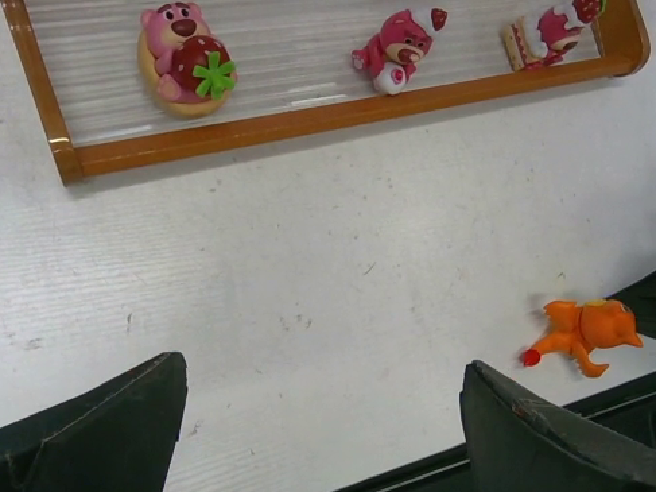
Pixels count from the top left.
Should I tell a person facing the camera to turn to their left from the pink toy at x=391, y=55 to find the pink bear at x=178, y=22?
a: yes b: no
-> b
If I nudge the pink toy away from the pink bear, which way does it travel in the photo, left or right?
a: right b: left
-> a
